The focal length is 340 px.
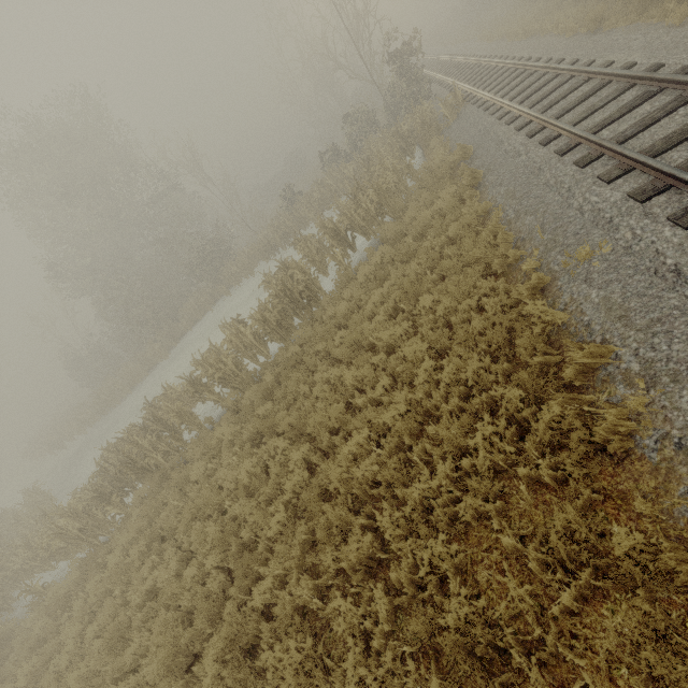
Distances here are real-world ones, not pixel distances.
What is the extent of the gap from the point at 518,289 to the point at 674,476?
3581 mm

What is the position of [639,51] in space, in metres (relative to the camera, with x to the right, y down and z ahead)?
(7.53, -7.47, 8.77)

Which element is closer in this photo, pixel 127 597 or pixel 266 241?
pixel 127 597

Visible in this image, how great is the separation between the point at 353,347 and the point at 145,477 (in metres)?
8.97

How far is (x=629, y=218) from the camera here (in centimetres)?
541

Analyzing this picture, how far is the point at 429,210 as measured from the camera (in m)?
10.8

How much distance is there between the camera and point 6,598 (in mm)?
14164

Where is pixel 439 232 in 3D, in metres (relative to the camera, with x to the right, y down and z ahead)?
(2.83, -3.31, 10.23)

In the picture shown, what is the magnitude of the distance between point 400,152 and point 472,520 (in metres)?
18.1

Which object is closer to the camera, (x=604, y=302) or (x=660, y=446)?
(x=660, y=446)

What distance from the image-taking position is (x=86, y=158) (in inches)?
1075

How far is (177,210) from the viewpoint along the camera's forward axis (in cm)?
2919

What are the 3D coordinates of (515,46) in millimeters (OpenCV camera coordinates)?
(8536, -14797, 17125)

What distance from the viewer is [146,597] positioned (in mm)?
8109

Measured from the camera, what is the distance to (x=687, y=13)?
9.07 m

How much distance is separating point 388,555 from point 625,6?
59.1 feet

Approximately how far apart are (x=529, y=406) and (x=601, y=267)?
2.47 m

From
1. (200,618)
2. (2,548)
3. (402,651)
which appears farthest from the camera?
(2,548)

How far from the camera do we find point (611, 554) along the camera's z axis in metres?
3.58

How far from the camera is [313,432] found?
772cm

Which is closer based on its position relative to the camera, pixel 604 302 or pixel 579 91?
pixel 604 302

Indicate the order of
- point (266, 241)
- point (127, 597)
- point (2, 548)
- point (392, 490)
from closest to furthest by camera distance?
point (392, 490) < point (127, 597) < point (2, 548) < point (266, 241)
